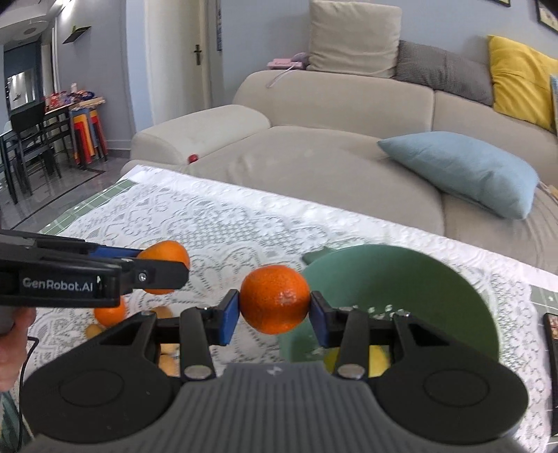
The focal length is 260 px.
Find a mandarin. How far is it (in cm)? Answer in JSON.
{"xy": [274, 293], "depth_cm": 12.1}
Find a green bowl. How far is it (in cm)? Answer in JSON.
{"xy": [380, 280], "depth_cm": 26.7}
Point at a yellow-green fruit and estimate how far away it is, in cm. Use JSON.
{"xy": [378, 359], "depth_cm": 17.1}
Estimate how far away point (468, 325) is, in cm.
19.2
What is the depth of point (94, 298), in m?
0.086
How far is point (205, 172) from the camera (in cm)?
68.4
